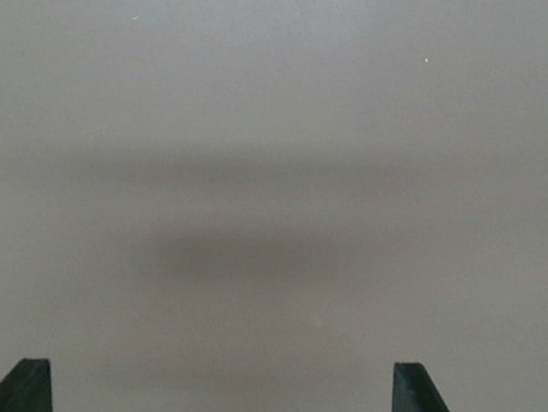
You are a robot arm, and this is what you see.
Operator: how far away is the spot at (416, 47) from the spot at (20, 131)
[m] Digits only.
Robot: 0.382
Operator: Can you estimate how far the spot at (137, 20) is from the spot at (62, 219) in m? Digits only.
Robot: 0.207
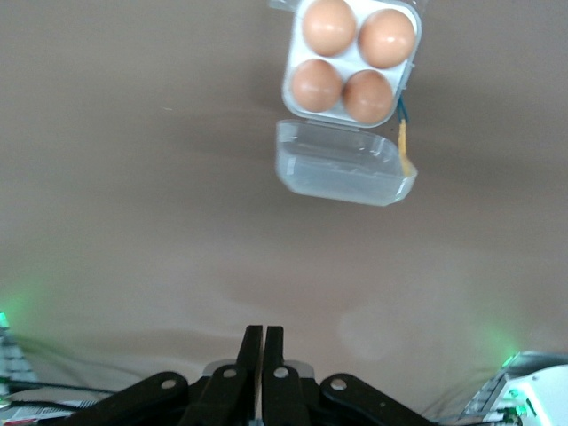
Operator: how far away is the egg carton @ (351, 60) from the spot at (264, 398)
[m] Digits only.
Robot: 0.264
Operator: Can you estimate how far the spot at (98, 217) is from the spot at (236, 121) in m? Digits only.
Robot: 0.209
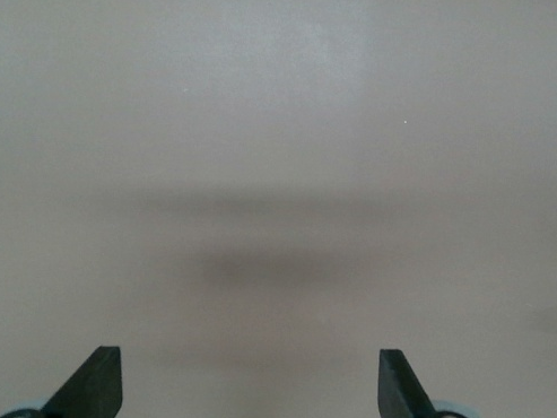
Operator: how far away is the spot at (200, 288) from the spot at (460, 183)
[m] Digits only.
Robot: 0.365
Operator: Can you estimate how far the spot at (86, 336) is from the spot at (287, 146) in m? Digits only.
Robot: 0.375
